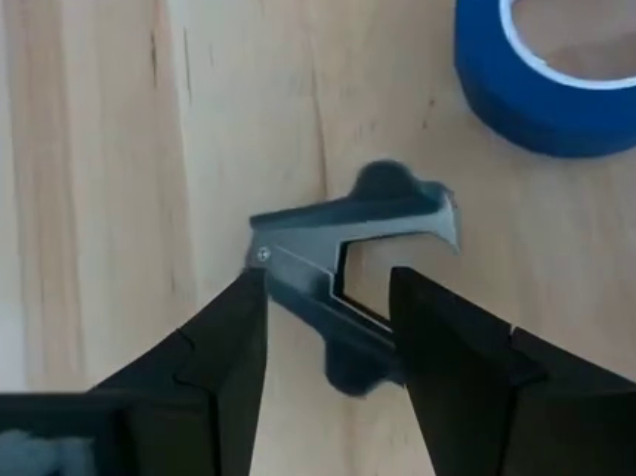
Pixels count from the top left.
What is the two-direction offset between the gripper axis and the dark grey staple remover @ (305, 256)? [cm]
0.7 cm to the left and 0.2 cm up
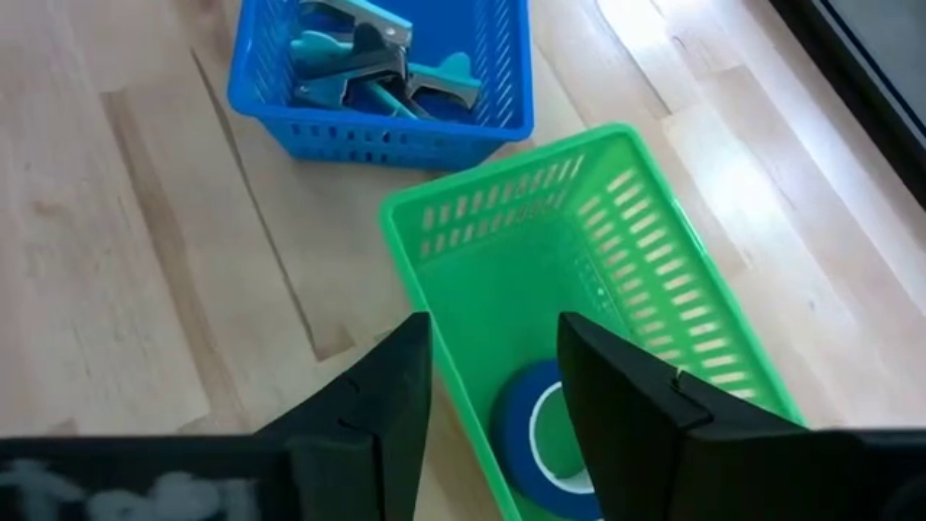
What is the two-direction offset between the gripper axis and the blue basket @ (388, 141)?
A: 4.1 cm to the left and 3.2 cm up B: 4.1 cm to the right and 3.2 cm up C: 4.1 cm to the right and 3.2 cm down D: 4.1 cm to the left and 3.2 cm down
A
